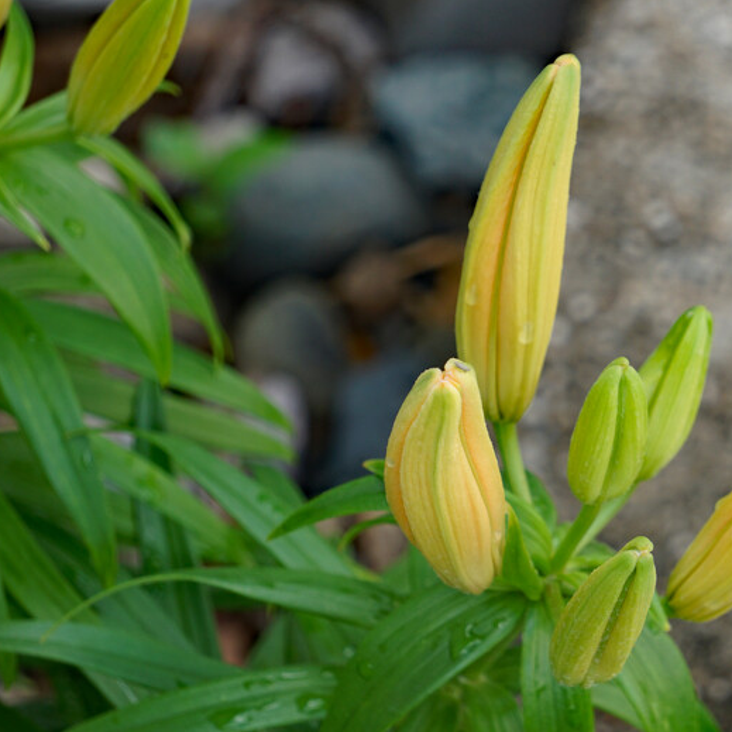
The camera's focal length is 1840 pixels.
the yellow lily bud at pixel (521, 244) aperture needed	19 mm.
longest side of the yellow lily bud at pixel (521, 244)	70 mm.
